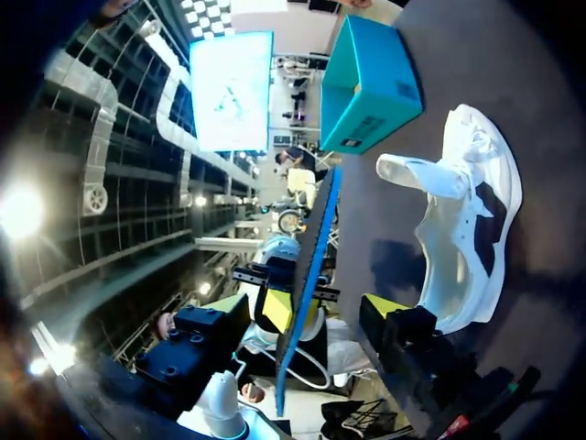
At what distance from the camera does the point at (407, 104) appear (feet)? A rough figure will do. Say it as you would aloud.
One foot
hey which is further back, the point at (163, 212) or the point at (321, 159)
The point at (163, 212)
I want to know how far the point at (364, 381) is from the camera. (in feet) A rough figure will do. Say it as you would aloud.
Six feet
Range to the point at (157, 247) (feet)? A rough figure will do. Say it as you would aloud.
Fifteen feet
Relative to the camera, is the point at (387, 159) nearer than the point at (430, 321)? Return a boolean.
False
